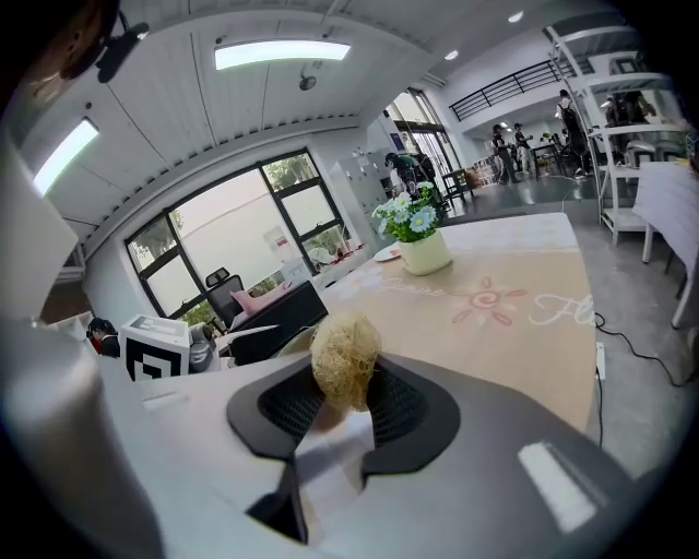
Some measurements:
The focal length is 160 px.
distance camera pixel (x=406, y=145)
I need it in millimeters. 3162mm
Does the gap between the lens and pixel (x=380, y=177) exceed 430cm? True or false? False
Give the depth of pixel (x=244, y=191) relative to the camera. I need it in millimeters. 2234mm
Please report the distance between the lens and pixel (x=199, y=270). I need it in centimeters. 200.2cm
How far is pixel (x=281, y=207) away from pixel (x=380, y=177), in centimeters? 170.9cm
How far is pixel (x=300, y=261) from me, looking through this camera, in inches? 85.8in
